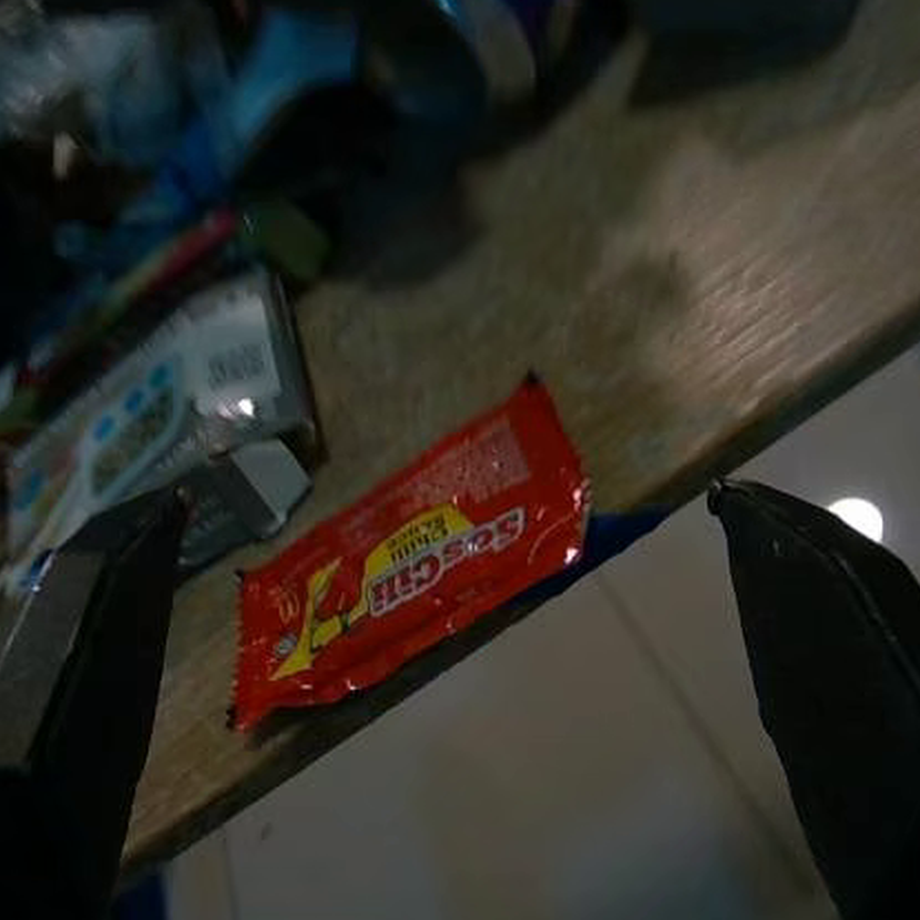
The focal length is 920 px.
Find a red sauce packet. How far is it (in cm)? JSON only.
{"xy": [482, 517], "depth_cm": 16.4}
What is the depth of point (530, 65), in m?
0.23
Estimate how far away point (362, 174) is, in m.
0.26
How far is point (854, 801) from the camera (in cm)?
7.9
